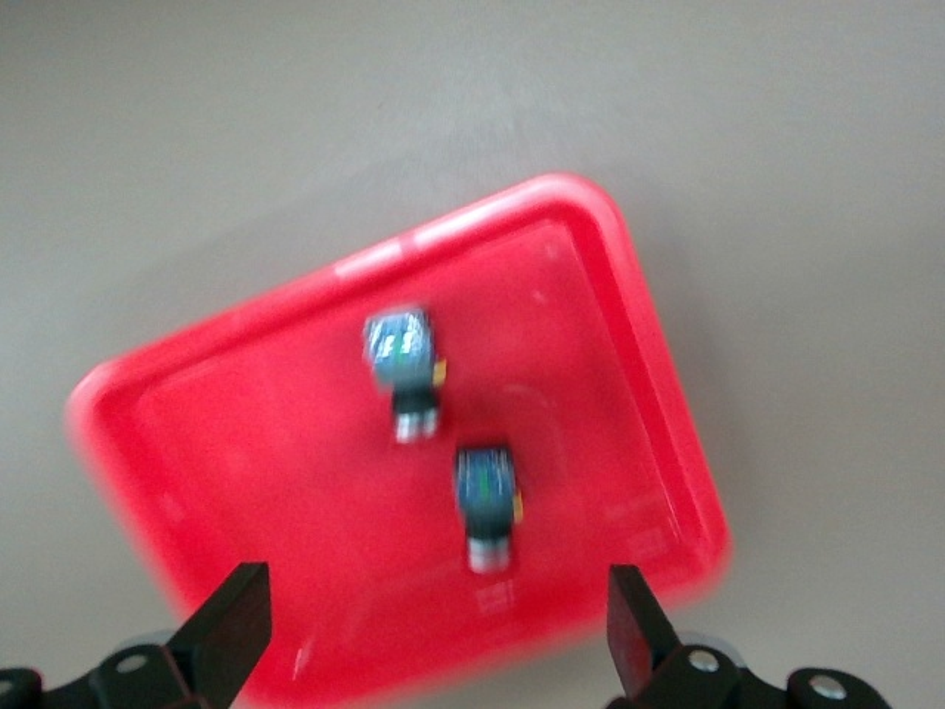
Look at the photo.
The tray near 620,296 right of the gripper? yes
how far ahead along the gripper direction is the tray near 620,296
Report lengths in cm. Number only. 15.8
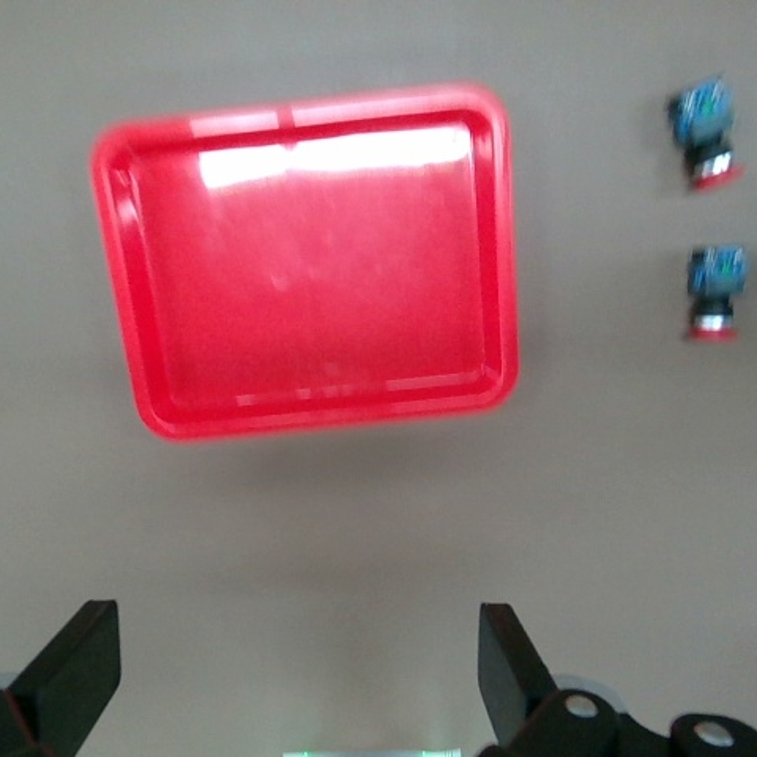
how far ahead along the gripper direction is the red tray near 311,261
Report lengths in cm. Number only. 37.5
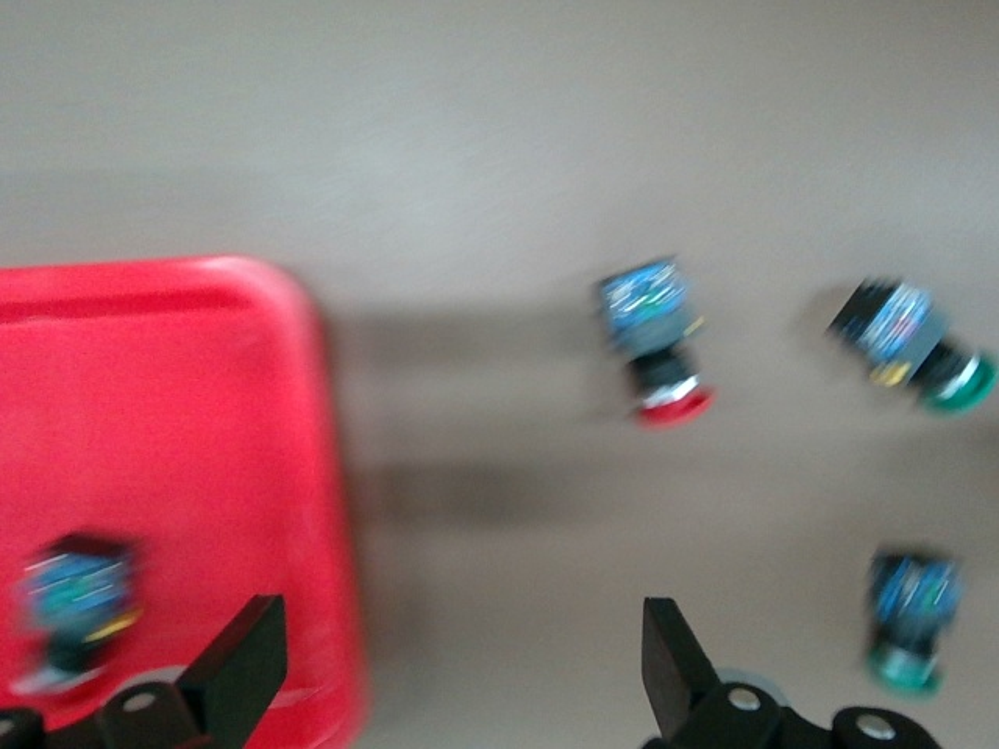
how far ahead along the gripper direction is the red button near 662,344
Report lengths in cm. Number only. 13.4
